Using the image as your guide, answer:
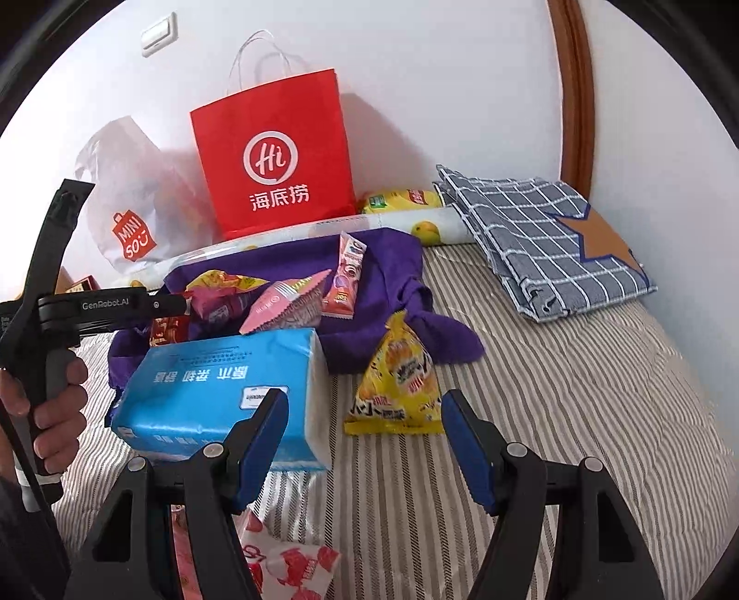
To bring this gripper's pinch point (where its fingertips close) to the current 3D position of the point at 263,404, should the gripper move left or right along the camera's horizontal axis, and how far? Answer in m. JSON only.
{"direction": "left", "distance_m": 0.039}

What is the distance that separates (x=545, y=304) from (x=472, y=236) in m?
0.181

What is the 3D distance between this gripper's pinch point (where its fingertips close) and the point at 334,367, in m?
0.100

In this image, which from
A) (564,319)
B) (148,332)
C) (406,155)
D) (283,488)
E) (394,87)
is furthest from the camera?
(406,155)

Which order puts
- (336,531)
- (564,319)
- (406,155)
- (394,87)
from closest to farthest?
(336,531)
(564,319)
(394,87)
(406,155)

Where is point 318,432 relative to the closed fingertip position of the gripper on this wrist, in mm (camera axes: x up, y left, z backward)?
(-27, 28, -24)

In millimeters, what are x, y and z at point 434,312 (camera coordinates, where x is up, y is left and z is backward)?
(9, -71, -281)

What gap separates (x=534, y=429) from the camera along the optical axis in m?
0.166

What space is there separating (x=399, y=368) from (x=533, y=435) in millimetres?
115

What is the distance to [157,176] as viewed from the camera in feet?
1.077

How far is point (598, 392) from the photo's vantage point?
17.3cm

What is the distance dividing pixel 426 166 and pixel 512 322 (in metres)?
0.358

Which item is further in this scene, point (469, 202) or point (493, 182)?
point (493, 182)

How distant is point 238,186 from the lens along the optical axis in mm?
375

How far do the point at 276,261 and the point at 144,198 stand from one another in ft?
0.866

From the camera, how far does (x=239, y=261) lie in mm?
375

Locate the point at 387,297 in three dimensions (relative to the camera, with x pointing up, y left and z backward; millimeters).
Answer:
(24, -24, -291)

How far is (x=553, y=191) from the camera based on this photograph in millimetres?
374

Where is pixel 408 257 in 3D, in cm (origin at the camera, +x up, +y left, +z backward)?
(7.4, -5.1, -32.6)

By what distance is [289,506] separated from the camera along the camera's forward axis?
145mm

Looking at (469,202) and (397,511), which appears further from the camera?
(469,202)

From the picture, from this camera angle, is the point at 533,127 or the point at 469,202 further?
the point at 533,127

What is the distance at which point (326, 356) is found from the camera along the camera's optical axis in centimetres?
21.8

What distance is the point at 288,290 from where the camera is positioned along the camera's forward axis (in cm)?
21.2

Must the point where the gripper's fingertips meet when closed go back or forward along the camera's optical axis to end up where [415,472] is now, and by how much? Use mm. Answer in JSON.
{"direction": "forward", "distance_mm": 28}

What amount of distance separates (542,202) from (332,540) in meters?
0.512

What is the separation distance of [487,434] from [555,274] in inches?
10.13
